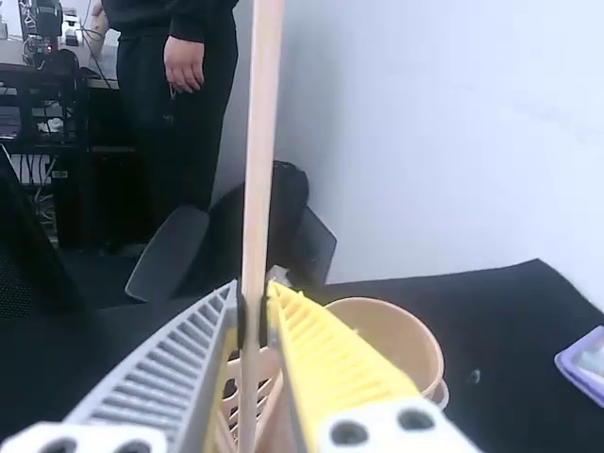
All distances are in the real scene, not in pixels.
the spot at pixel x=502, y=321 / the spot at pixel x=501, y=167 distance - 30.1 centimetres
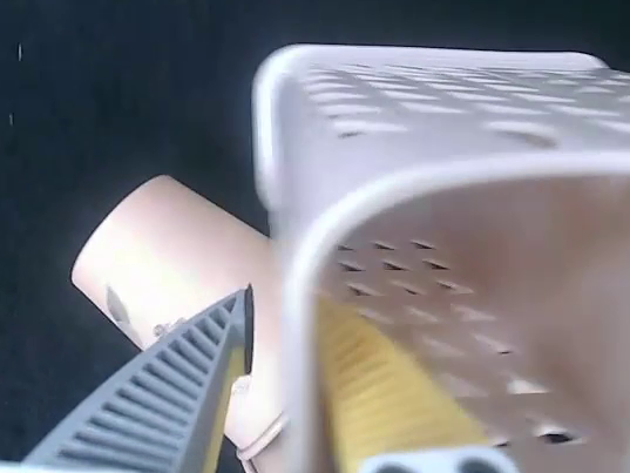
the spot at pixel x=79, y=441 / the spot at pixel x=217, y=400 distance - 2.6 centimetres
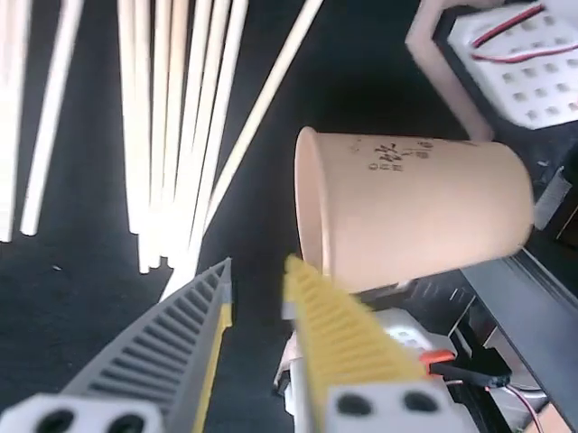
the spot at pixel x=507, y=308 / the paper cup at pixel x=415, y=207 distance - 8.3 centimetres
